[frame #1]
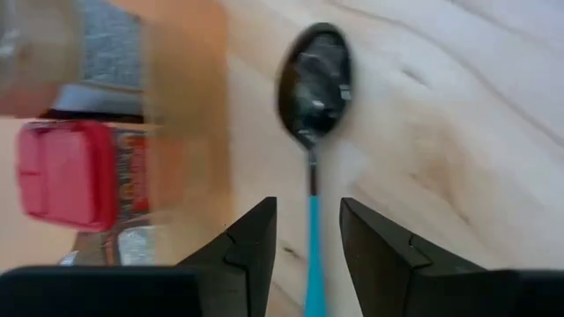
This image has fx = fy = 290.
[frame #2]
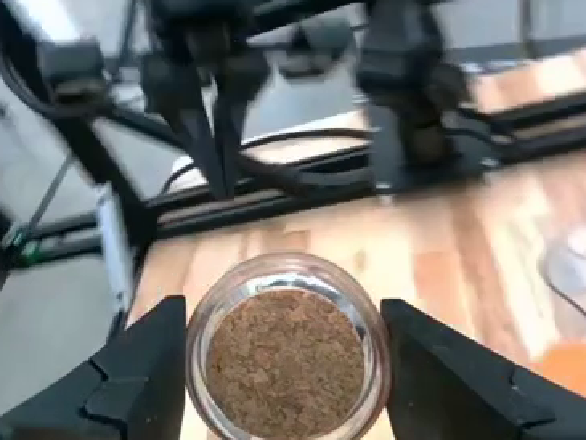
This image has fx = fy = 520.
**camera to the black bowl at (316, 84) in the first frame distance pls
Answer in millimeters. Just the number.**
147

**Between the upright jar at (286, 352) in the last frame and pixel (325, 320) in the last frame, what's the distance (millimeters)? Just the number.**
9

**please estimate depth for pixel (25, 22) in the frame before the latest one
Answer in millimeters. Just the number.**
96

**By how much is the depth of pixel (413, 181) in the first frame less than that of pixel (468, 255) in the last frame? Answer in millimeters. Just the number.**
364

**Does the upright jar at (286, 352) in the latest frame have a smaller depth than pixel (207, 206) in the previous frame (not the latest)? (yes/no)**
Yes

